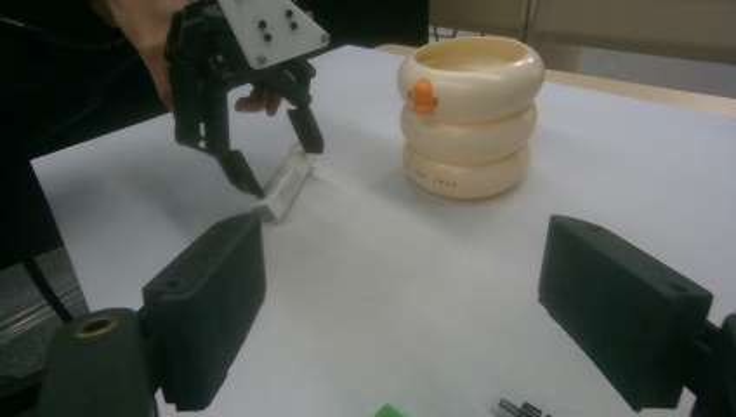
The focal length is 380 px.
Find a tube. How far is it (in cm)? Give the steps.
Pixel: (287, 185)
Edges: (273, 177), (297, 193)
Span in pixels = √((297 - 273)² + (193 - 177)²) = 29 px
Actual span ≈ 2.4 cm
Depth = focal length · actual span / span in pixels = 380 · 2.4 / 29 = 31.4 cm
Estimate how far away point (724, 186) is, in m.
0.27
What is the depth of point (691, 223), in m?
0.25
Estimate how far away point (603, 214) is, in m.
0.27
